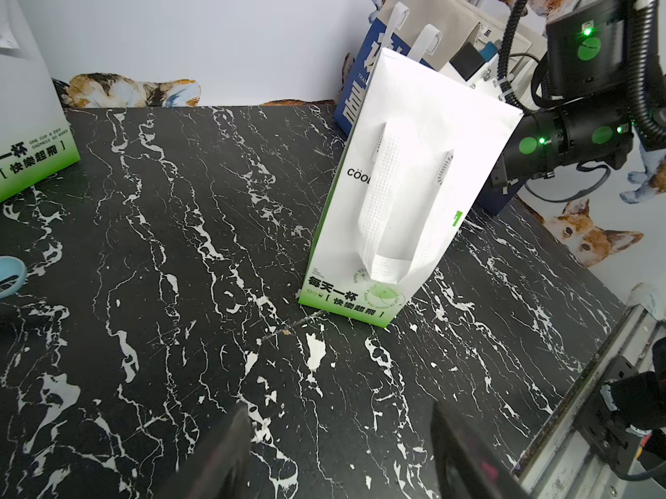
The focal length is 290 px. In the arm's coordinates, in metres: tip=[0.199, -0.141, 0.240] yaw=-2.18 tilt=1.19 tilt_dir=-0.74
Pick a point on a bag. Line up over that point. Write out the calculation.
Bag: pixel (432, 132)
Where the gripper would land: (264, 479)
Error right in the image ≈ 0.064 m
Error up in the image ≈ 0.180 m
Image right, in the arm's axes = (cos(yaw), sin(yaw)) = (cos(-2.18), sin(-2.18)) = (-0.572, -0.820)
Image up, in the arm's axes = (-sin(yaw), cos(yaw)) = (0.820, -0.572)
Move = error right × image right + error up × image up = 0.064 × (-0.572, -0.820) + 0.180 × (0.820, -0.572) = (0.111, -0.155) m
New position = tip + move = (0.199, -0.141) + (0.111, -0.155) = (0.310, -0.296) m
Length of the move = √(0.111² + (-0.155)²) = 0.191 m
Lined up to begin with (within 0.02 m)? 0.191 ≥ 0.02, so no
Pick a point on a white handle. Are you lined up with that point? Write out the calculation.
White handle: pixel (389, 271)
Where the gripper would land: (264, 479)
Error right in the image ≈ 0.076 m
Error up in the image ≈ 0.142 m
Image right, in the arm's axes = (cos(yaw), sin(yaw)) = (cos(-2.18), sin(-2.18)) = (-0.572, -0.820)
Image up, in the arm's axes = (-sin(yaw), cos(yaw)) = (0.820, -0.572)
Move = error right × image right + error up × image up = 0.076 × (-0.572, -0.820) + 0.142 × (0.820, -0.572) = (0.073, -0.144) m
New position = tip + move = (0.199, -0.141) + (0.073, -0.144) = (0.272, -0.285) m
Length of the move = √(0.073² + (-0.144)²) = 0.161 m
Lined up (within 0.02 m)? 0.161 ≥ 0.02, so no
